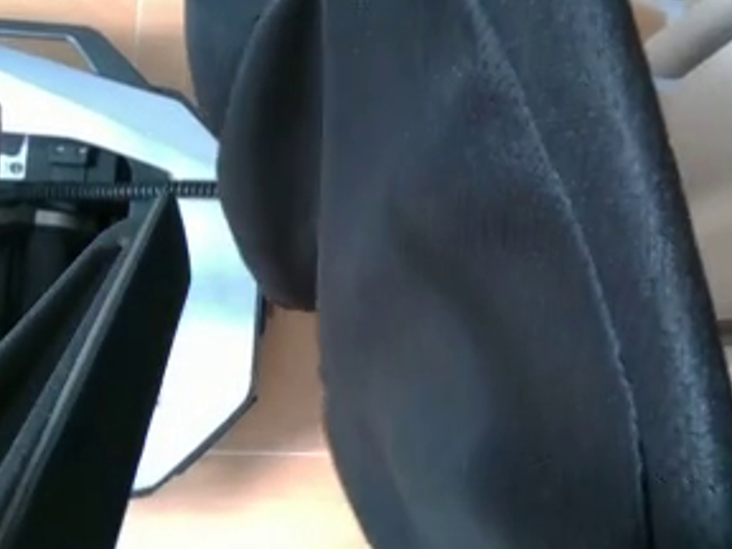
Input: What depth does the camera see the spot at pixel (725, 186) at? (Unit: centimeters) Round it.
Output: 106
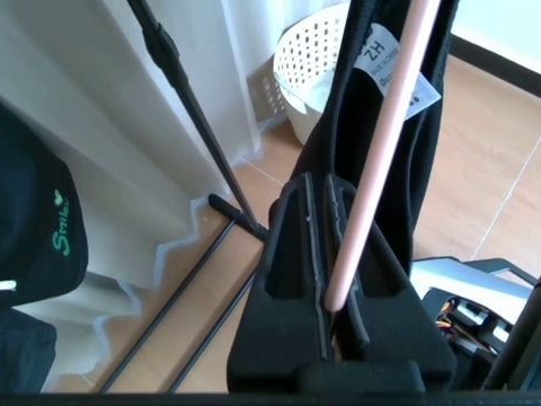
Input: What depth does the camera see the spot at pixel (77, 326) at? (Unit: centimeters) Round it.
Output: 107
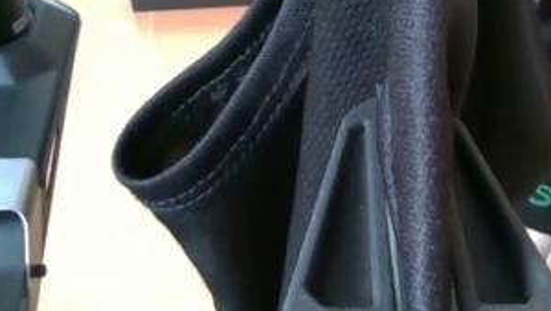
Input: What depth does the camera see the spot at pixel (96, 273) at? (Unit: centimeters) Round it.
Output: 137
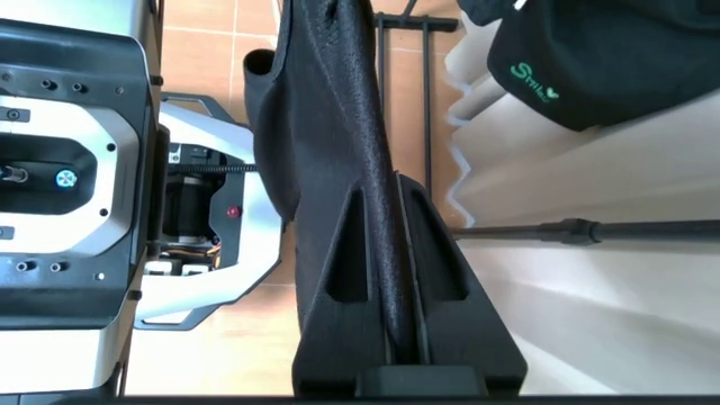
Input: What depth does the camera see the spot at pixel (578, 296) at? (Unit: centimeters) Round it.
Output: 70
